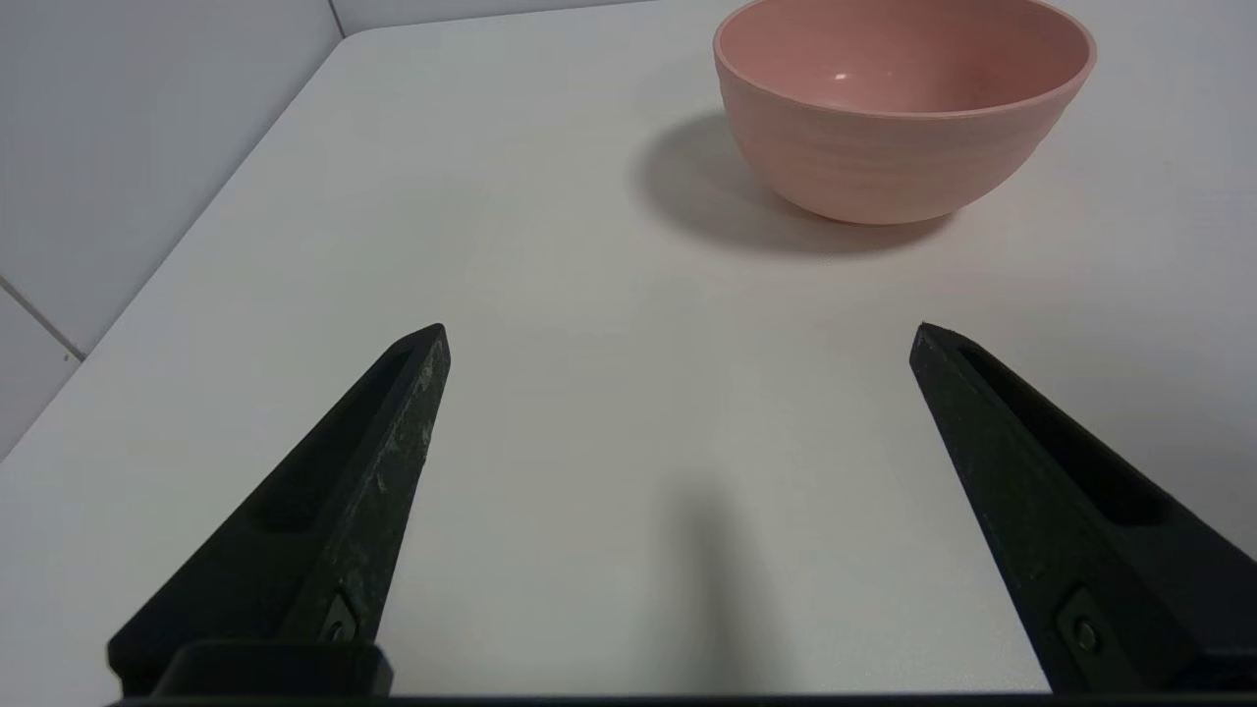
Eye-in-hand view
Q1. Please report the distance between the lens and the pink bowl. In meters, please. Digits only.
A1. 0.211

